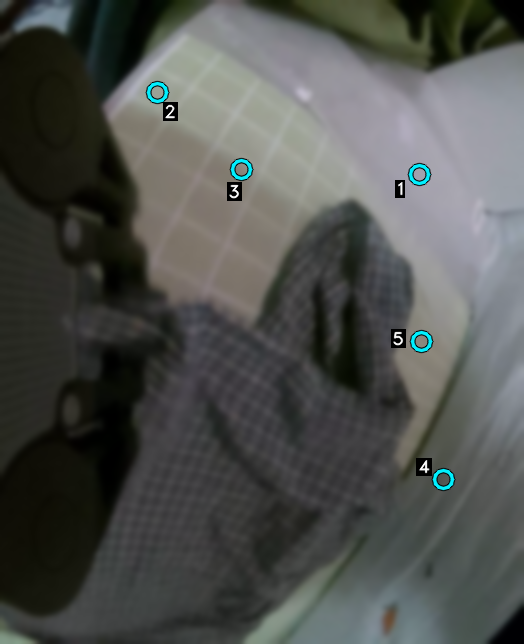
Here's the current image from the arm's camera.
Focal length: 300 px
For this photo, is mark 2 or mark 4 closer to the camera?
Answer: Mark 2
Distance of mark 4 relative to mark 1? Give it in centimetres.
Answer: 47.2 centimetres
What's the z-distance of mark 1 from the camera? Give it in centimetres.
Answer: 32.6 centimetres
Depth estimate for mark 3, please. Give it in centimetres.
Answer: 22.4 centimetres
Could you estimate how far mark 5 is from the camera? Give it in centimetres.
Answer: 37.6 centimetres
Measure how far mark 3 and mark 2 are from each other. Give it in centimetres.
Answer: 9.7 centimetres
